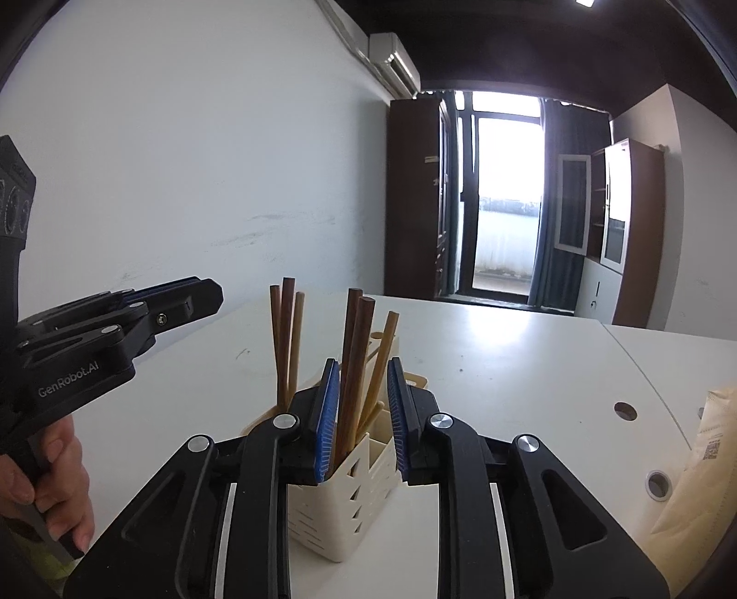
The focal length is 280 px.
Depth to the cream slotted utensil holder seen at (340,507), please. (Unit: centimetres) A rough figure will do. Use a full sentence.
Along the camera's viewing axis, the cream slotted utensil holder seen at (340,507) is 14 centimeters out.
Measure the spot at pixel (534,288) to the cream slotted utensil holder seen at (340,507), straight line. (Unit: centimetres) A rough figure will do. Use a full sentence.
The distance of the spot at pixel (534,288) from the cream slotted utensil holder seen at (340,507) is about 291 centimeters.
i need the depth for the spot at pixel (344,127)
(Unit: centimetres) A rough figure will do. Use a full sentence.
The distance from the camera to the spot at pixel (344,127) comes out to 128 centimeters.
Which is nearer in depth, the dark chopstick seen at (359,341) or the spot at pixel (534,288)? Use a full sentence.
For the dark chopstick seen at (359,341) versus the spot at pixel (534,288), closer to the camera is the dark chopstick seen at (359,341).
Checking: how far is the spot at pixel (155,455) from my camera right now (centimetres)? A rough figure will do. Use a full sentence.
Along the camera's viewing axis, the spot at pixel (155,455) is 27 centimeters out.
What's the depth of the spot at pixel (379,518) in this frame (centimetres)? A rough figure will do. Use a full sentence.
The spot at pixel (379,518) has a depth from the camera of 23 centimeters.
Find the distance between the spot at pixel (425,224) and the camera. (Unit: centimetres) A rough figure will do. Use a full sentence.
The estimated depth of the spot at pixel (425,224) from the camera is 194 centimeters.
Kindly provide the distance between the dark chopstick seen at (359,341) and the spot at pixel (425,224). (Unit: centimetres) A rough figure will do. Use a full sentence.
The distance from the dark chopstick seen at (359,341) to the spot at pixel (425,224) is 194 centimeters.
